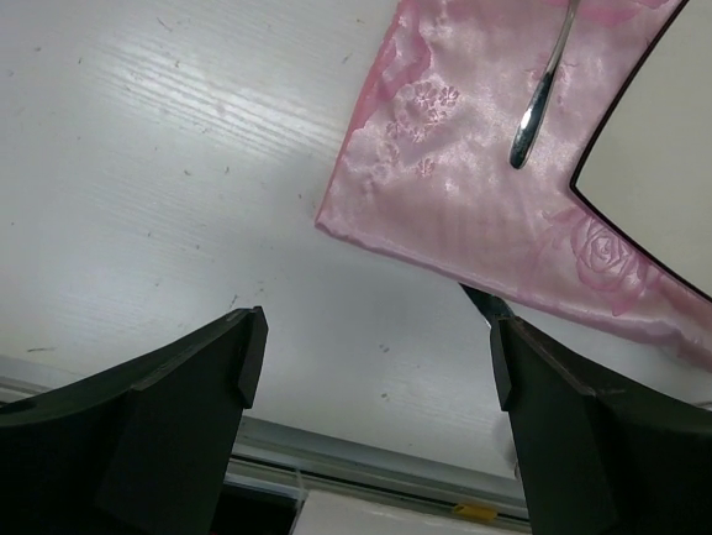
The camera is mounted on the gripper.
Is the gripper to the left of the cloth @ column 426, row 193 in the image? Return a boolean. true
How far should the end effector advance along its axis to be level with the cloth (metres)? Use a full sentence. The fingertips would come level with the cloth after a forward move of 0.184m.
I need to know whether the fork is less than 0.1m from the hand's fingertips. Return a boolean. false
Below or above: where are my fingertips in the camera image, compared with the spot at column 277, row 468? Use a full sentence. The fingertips appear above the spot at column 277, row 468 in the camera image.
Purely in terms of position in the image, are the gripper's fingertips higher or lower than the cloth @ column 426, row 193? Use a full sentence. In the image, the gripper's fingertips appear lower than the cloth @ column 426, row 193.
